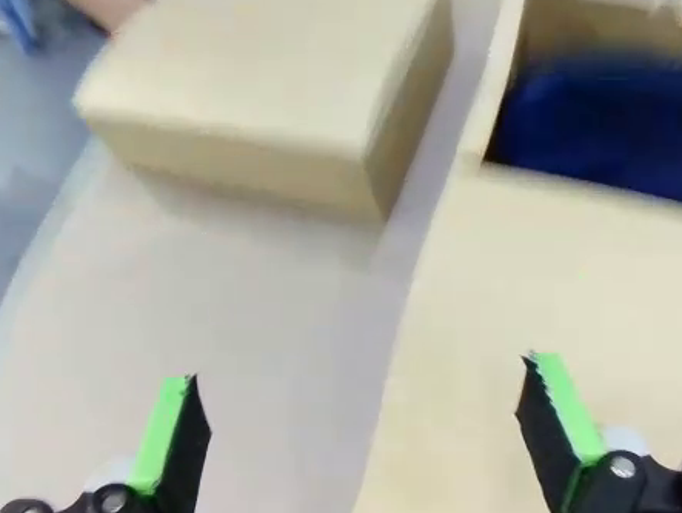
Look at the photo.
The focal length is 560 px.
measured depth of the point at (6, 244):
157 cm
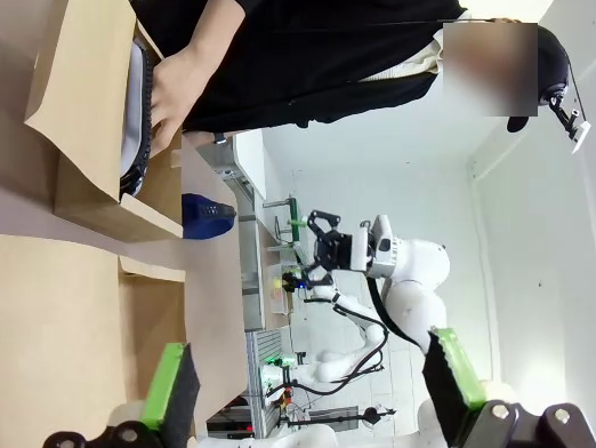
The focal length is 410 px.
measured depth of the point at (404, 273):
81 cm
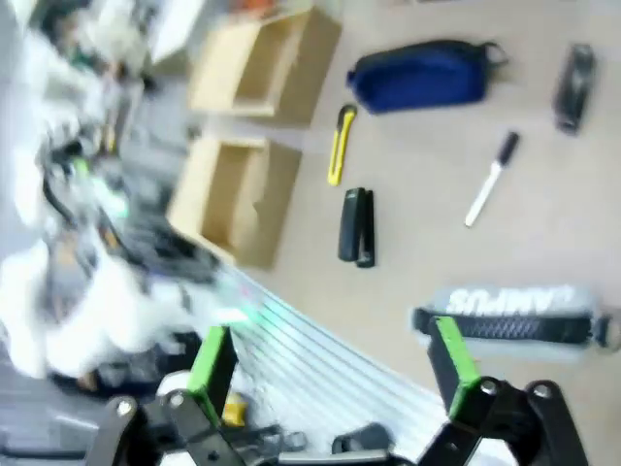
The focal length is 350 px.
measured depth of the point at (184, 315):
88 cm
